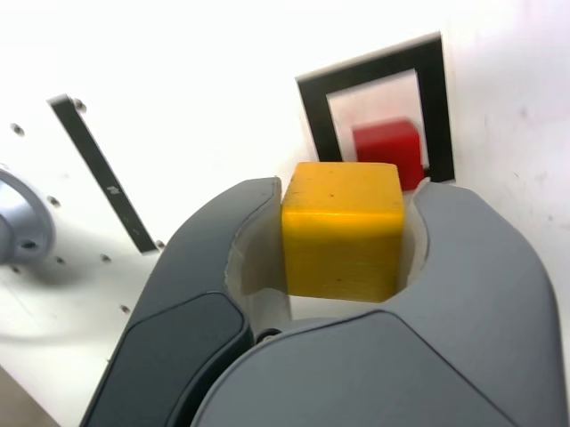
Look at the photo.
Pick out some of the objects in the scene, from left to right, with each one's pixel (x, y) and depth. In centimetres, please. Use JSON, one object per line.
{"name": "silver metal cylinder", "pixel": [27, 228], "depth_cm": 31.3}
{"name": "red cube", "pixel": [397, 142], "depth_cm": 22.2}

